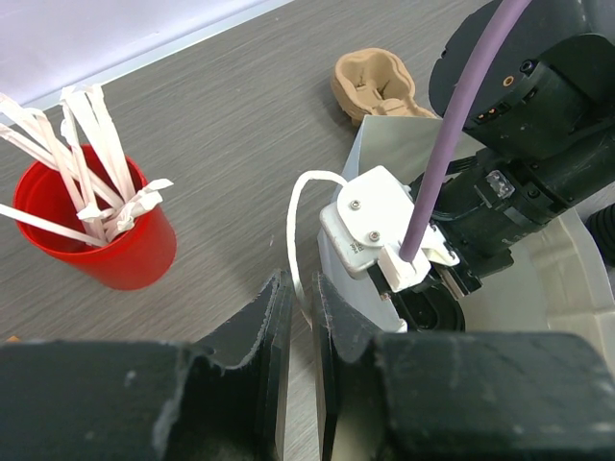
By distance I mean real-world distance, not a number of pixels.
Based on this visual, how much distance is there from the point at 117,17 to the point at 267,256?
0.39 meters

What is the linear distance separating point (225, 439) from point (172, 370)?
1.8 cm

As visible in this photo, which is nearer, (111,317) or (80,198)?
(80,198)

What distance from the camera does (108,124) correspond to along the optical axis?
307 millimetres

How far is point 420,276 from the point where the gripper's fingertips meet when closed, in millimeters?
61

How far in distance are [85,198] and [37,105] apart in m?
0.27

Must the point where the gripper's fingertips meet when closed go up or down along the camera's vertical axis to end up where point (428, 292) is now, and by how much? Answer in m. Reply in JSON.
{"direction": "down", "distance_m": 0.034}

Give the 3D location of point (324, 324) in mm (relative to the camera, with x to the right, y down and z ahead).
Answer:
(4, 22, 90)

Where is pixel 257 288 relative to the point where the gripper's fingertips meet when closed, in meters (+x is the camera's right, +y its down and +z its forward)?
(-0.060, 0.051, 0.319)

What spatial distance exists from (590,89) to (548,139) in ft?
0.09

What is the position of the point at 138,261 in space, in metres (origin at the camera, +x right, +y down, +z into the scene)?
(-0.169, 0.029, 0.375)

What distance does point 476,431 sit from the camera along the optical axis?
3.0 cm

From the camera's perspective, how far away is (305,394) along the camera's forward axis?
43.6cm

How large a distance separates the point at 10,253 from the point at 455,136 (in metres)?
0.51

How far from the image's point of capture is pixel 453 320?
305 millimetres

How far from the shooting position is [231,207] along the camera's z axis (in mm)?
498

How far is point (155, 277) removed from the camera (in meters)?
0.44

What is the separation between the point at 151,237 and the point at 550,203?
1.065 ft

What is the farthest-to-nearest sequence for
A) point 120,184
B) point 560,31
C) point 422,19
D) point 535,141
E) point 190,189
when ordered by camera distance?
point 422,19
point 190,189
point 120,184
point 535,141
point 560,31

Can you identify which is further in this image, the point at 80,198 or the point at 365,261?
the point at 80,198

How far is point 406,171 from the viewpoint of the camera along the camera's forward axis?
0.34 meters

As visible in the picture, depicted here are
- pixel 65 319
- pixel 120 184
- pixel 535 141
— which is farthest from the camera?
pixel 65 319

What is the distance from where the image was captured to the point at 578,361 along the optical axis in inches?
1.30

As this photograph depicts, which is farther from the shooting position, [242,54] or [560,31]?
[242,54]

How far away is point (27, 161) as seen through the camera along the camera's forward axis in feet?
1.57

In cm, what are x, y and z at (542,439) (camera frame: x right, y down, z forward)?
(1.8, 1.6, 2.9)

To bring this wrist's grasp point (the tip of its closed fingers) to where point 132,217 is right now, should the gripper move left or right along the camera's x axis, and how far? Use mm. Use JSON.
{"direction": "left", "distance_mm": 123}
